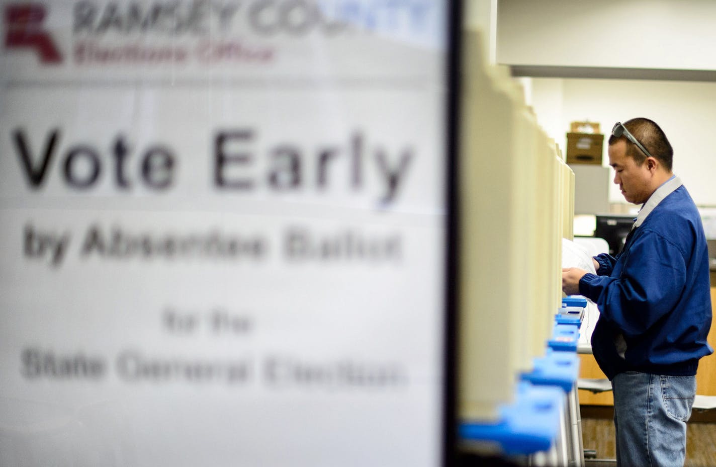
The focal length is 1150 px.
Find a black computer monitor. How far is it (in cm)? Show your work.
Position in the image: (614, 230)
Opposite edges: (611, 254), (616, 214)
Span in the image = √((616 − 611)² + (254 − 214)²) = 40 px
Physical span ≈ 17.1 cm
Depth = focal length × physical span ÷ span in the image = 1150 × 17.1 ÷ 40 = 491.6 cm
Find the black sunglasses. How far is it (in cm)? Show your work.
Position in the image: (629, 137)
Opposite edges: (614, 125), (654, 157)
Span in the image = √((654 − 614)² + (157 − 125)²) = 51 px
Physical span ≈ 13.5 cm
Depth = focal length × physical span ÷ span in the image = 1150 × 13.5 ÷ 51 = 304.4 cm
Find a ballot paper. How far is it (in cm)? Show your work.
Position in the image: (587, 264)
Opposite edges: (573, 241), (590, 343)
Span in the image = √((590 − 573)² + (343 − 241)²) = 103 px
Physical span ≈ 29.3 cm
Depth = focal length × physical span ÷ span in the image = 1150 × 29.3 ÷ 103 = 327.1 cm
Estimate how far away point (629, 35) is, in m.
5.112
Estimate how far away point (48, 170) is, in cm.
190.1
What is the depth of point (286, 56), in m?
1.867
